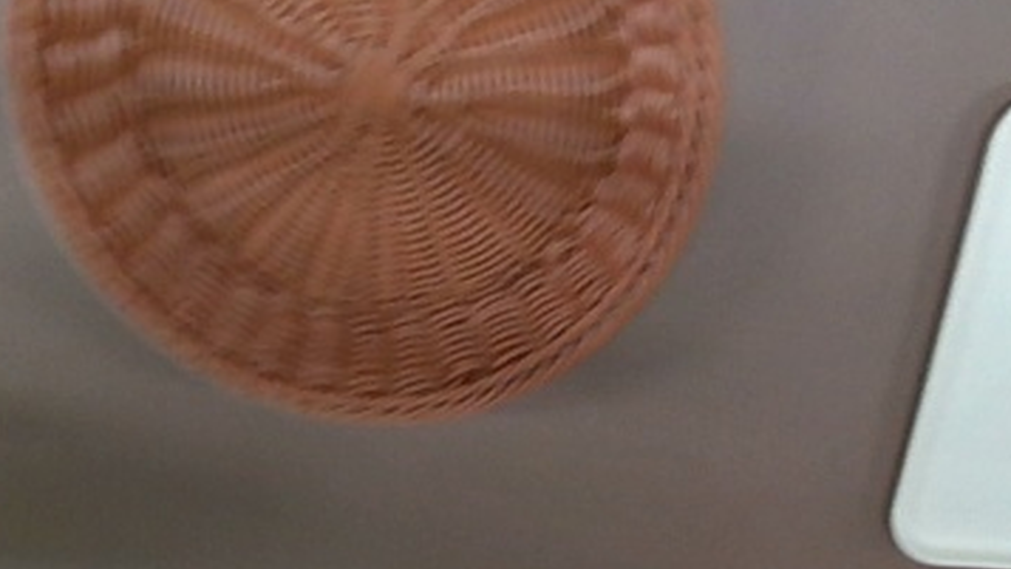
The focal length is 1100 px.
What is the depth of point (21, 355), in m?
0.551
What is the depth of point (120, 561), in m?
0.603
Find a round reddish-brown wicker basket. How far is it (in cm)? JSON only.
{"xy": [366, 43], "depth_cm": 48.3}
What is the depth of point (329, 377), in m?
0.516
